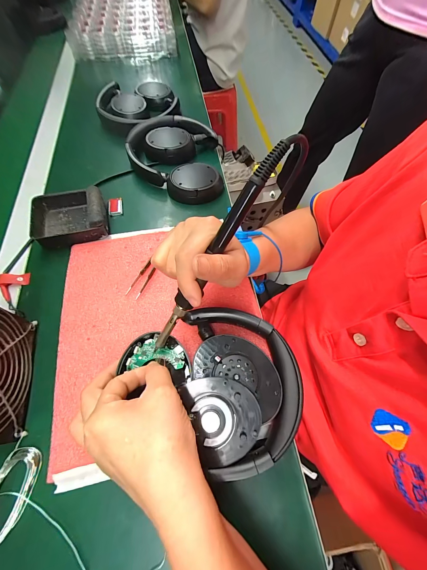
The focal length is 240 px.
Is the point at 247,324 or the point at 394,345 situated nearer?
the point at 394,345

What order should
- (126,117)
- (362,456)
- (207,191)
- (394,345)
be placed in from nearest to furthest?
1. (394,345)
2. (362,456)
3. (207,191)
4. (126,117)

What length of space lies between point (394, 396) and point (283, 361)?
8.9cm

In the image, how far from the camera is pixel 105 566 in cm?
19.5

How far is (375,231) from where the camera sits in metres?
0.230

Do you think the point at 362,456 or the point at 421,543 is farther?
the point at 362,456

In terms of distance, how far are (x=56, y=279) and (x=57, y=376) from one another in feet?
0.437

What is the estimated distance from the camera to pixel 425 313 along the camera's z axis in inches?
6.49

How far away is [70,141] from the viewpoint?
1.499 ft

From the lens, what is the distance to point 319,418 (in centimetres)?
28.0

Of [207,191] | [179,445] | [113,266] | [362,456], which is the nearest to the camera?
[179,445]

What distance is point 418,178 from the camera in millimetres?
201

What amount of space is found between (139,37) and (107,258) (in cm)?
64.7

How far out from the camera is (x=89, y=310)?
0.287 m

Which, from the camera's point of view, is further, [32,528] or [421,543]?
[32,528]

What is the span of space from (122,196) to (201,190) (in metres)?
0.135

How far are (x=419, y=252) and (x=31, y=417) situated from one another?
370 mm

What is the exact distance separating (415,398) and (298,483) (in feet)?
0.432

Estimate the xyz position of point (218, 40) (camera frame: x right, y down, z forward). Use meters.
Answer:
(0.023, -1.018, 0.997)

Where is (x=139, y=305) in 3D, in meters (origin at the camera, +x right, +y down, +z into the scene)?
(-0.090, 0.025, 0.291)

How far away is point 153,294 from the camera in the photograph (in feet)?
0.981

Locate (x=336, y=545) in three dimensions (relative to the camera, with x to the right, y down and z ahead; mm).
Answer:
(262, 557, 511)

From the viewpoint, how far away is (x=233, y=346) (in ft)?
0.795
